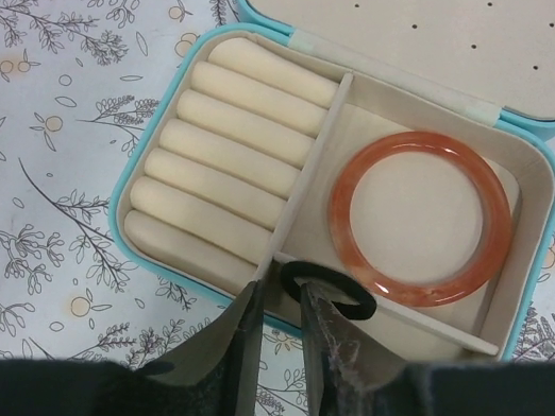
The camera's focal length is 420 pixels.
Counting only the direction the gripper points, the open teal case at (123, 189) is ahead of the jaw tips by 3 cm.
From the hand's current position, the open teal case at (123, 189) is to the left.
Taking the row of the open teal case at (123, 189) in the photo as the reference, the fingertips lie below it.
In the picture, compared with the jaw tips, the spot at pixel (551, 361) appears lower.
